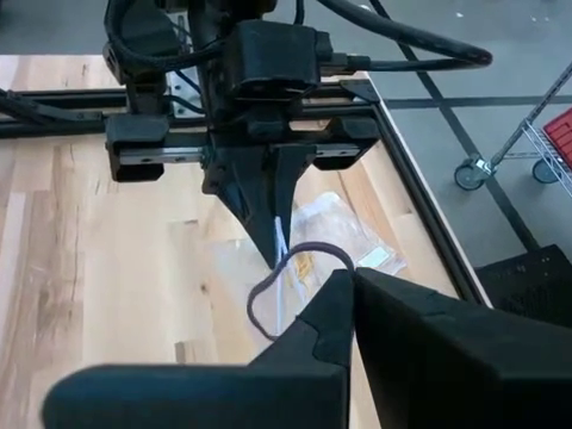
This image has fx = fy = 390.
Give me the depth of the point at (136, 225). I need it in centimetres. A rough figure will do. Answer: ~50 centimeters
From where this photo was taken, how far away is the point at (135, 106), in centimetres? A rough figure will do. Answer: ~58 centimeters
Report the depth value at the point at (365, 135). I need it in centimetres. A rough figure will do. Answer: ~28 centimeters
